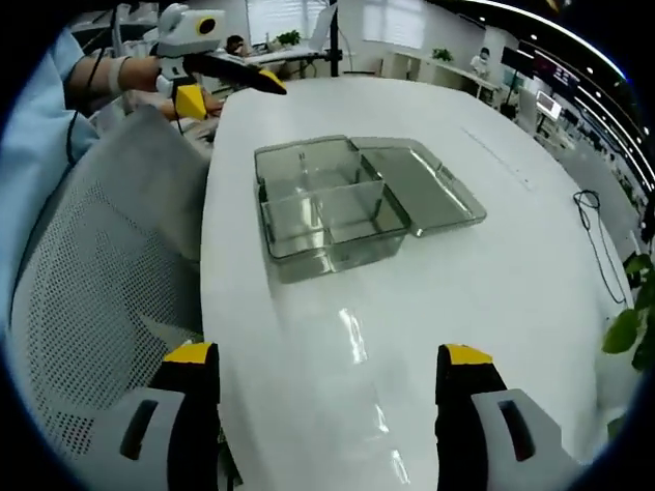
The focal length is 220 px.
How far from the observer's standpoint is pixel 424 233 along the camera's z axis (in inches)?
7.06

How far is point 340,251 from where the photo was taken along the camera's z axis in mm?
163

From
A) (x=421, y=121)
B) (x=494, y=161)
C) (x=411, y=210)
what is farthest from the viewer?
(x=421, y=121)

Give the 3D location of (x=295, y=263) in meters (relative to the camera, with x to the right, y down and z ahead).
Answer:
(-0.023, 0.013, 0.162)

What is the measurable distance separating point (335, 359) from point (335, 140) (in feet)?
0.802

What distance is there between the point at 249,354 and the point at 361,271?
0.122 m

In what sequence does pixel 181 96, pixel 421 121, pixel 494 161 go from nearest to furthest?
1. pixel 181 96
2. pixel 494 161
3. pixel 421 121

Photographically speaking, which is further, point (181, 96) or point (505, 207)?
point (505, 207)

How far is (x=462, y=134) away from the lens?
40.5 cm

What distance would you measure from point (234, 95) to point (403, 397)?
85.0cm

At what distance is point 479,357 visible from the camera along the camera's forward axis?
0.075 metres

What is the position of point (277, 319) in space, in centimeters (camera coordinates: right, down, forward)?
(-4.2, 6.1, 17.1)

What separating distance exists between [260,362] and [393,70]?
499.7 cm

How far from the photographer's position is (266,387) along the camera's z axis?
138 millimetres

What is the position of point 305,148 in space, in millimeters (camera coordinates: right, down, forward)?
(-28, -121, 254)

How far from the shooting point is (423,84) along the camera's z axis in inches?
28.83

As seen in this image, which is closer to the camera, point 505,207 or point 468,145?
point 505,207

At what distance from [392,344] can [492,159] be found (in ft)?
1.473

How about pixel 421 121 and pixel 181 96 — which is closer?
pixel 181 96

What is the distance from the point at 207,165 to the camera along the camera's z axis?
0.310m

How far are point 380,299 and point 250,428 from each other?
155mm

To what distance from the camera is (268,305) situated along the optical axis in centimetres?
17.9

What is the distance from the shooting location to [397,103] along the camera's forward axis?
0.491 metres
